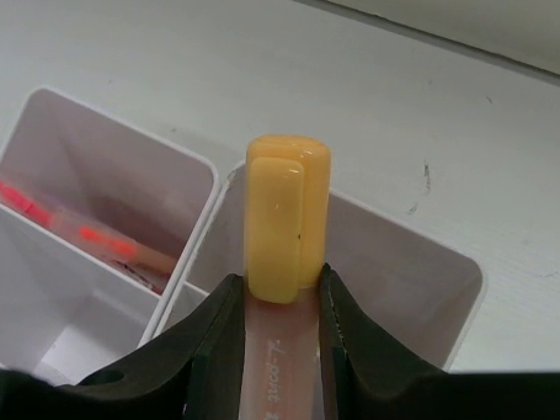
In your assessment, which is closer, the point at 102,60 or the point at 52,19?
the point at 102,60

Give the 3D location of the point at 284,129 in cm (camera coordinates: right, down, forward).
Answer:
(0.4, -5.8, 35.5)

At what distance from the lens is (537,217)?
307 millimetres

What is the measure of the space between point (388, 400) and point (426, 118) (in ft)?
1.111

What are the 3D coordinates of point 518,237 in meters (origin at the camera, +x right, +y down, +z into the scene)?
(0.152, 0.017, 0.302)

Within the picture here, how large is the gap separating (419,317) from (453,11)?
0.289m

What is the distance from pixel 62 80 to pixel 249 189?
1.067 feet

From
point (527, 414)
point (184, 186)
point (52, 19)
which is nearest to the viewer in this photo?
point (527, 414)

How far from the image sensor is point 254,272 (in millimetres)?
136

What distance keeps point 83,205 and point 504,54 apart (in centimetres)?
34.0

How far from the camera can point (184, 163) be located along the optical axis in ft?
0.618

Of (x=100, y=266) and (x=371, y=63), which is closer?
(x=100, y=266)

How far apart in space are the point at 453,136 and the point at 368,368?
11.83 inches

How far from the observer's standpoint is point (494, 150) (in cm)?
33.5

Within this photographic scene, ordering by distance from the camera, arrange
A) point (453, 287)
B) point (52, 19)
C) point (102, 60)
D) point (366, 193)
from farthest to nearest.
point (52, 19), point (102, 60), point (366, 193), point (453, 287)

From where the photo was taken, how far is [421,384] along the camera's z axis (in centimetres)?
3.5

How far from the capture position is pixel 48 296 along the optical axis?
26.5cm

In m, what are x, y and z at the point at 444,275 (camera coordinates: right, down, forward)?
(0.058, 0.023, 0.169)

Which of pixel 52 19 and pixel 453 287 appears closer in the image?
pixel 453 287

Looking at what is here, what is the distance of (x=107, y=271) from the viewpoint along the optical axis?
0.615ft

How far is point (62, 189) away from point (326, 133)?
184mm

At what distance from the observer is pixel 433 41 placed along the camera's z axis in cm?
39.7

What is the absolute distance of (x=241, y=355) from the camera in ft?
0.406
